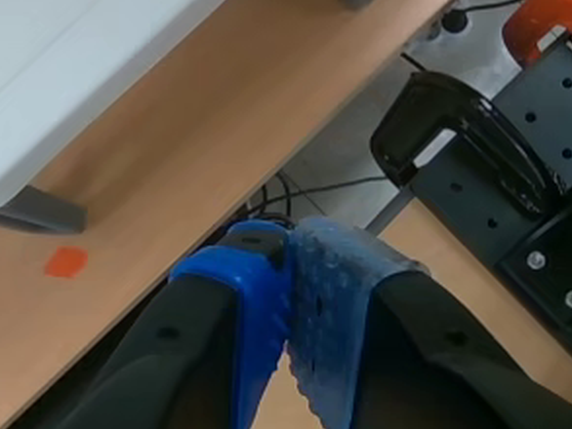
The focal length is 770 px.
the surface at (30, 166) distance from lens (mm): 279
the surface at (414, 49) distance from lens (mm): 1214
the surface at (163, 361) distance from lens (mm): 87
the surface at (86, 16) distance from lens (mm): 272
the surface at (301, 297) distance from lens (mm): 129
the surface at (122, 408) distance from lens (mm): 78
depth of the surface at (270, 166) (mm): 490
